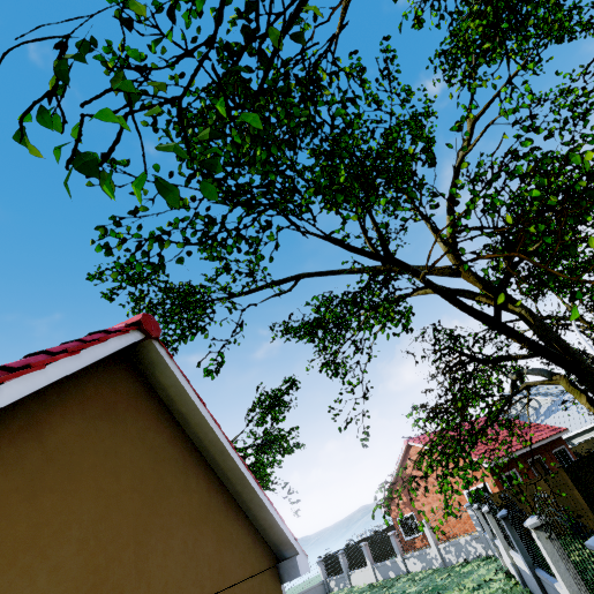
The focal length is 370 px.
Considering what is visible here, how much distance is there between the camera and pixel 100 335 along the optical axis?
3637 millimetres

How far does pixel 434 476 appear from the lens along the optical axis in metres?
25.2

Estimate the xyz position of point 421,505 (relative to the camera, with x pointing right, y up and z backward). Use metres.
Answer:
(8.75, -14.39, -26.14)

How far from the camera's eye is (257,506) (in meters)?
5.25

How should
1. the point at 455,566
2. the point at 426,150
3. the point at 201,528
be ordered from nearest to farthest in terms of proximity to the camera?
the point at 201,528 → the point at 426,150 → the point at 455,566

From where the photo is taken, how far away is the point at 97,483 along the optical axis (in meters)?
3.16

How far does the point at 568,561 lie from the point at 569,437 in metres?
35.9

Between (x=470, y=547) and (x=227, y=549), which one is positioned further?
(x=470, y=547)

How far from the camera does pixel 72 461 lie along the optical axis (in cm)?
302

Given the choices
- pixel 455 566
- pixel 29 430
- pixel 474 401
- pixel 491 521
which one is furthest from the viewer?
pixel 455 566

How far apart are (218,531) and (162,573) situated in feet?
3.75

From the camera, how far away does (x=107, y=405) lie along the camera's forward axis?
3.62 m

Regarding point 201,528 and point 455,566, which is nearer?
point 201,528

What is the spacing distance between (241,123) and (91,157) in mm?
3747

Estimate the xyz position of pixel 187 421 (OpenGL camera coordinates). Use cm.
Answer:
(-130, -148, -465)

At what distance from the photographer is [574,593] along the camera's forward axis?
6850 millimetres

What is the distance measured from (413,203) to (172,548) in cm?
1038

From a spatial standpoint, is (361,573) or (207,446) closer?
(207,446)

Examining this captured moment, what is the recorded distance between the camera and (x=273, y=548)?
5567mm

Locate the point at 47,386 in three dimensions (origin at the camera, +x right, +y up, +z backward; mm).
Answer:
(-1943, -689, -3082)

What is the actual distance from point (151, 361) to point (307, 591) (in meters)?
33.8

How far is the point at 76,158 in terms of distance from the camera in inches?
55.2

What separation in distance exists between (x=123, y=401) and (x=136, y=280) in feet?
26.5
